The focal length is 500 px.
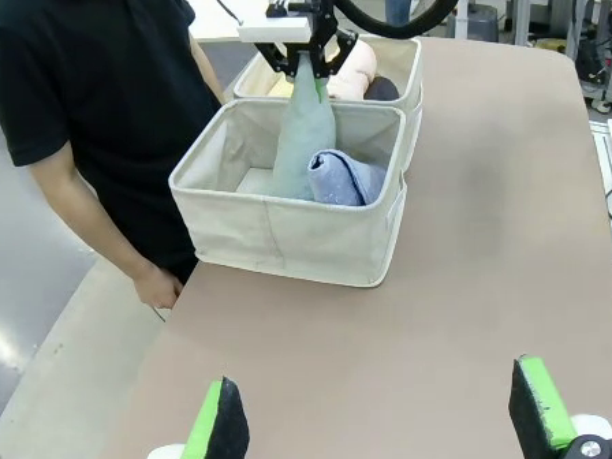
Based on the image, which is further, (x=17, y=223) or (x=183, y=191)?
(x=17, y=223)

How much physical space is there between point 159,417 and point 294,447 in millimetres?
169

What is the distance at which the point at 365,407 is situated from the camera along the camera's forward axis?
529 mm

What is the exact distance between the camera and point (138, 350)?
1658 millimetres

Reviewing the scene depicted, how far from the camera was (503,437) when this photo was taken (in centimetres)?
47.8

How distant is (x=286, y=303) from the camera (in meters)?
0.641

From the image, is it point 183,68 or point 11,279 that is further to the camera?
point 11,279

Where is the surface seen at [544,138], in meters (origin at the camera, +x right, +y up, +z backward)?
(0.428, 0.166, -0.811)

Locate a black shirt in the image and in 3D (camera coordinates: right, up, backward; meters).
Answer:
(96, 70), at (-0.309, 0.234, -0.659)

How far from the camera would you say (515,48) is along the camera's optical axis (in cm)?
105.5

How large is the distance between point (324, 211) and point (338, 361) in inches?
7.06

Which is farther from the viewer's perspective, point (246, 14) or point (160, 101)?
point (246, 14)

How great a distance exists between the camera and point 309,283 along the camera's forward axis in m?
0.660

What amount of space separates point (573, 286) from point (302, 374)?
377mm

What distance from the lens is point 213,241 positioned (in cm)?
66.4

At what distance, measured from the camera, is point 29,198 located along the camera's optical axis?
2.395 m

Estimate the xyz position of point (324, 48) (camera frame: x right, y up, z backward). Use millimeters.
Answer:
(22, 224, -585)

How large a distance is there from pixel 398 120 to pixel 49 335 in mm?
1663
